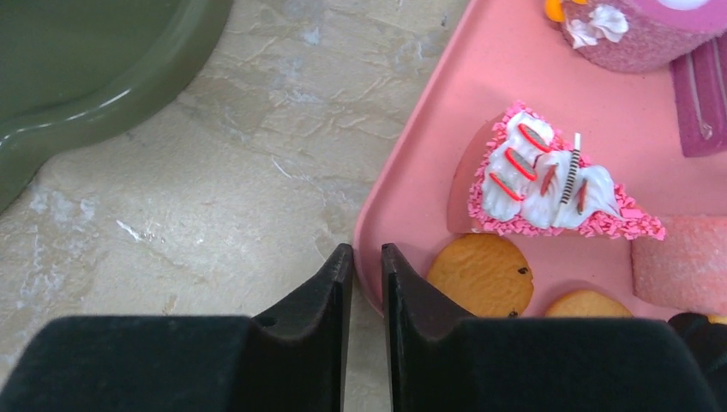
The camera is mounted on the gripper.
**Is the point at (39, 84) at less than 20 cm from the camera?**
Yes.

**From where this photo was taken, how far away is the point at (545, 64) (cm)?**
Roughly 15.3 cm.

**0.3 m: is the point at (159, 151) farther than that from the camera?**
No.

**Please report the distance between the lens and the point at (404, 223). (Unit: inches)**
Roughly 5.9 in.

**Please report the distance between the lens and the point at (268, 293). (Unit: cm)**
Roughly 14.9 cm.

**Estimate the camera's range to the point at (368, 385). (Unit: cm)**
Roughly 14.8 cm.

